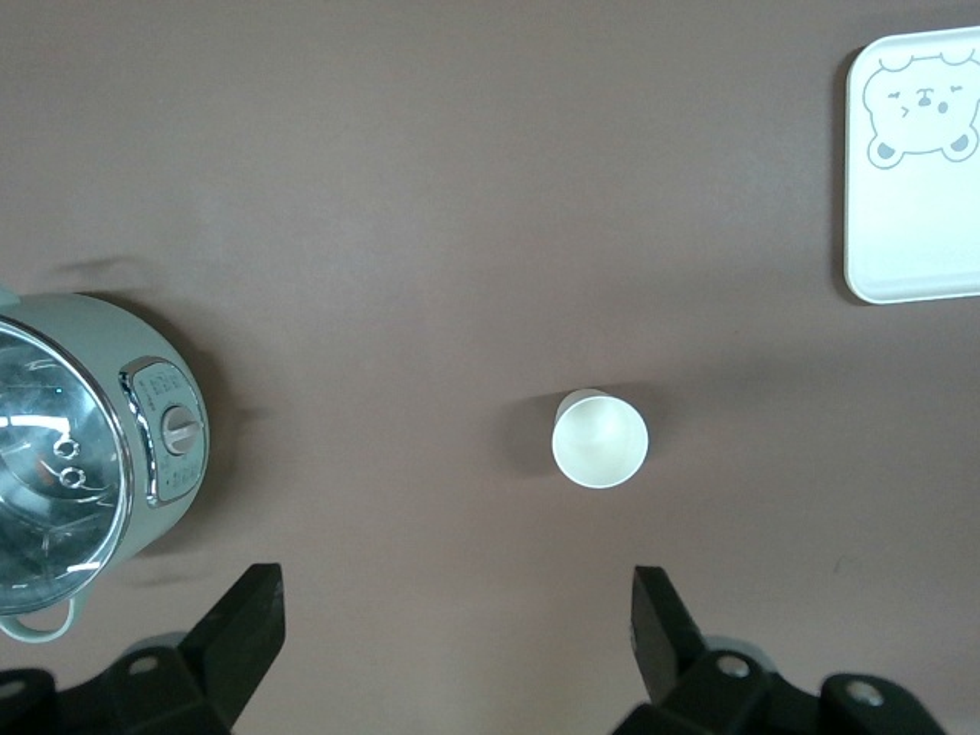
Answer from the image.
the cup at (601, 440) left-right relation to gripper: Right.
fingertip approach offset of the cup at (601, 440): 36.0 centimetres.
